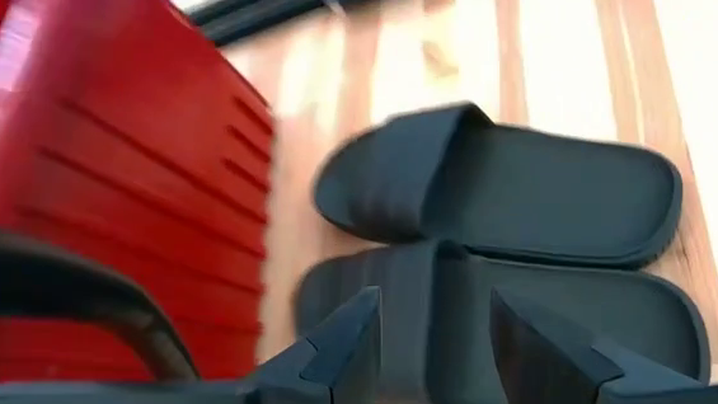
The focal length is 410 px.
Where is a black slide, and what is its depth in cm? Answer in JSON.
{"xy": [534, 196], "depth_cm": 24.5}
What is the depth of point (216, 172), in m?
0.31
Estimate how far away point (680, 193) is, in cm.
20.8
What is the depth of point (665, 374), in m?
0.06
